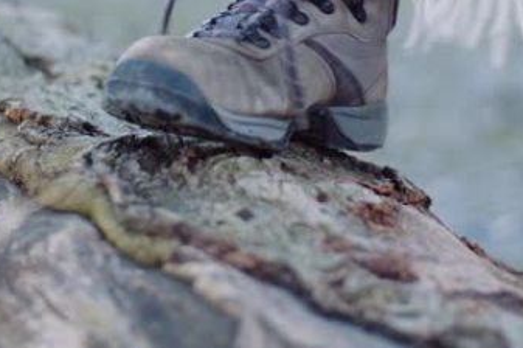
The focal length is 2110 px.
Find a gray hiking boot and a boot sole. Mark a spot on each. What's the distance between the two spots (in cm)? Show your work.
Gray hiking boot: pixel (259, 67), depth ≈ 177.5 cm
Boot sole: pixel (211, 121), depth ≈ 171.0 cm
Gap across the image ≈ 6.0 cm
Depth gap = 177.5 − 171.0 = 6.5 cm
Distance = √(gap across the image² + depth gap²) = √(6.0² + 6.5²) = 8.8 cm
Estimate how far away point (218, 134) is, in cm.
172.2
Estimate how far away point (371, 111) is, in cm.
191.1
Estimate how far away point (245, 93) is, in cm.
173.6
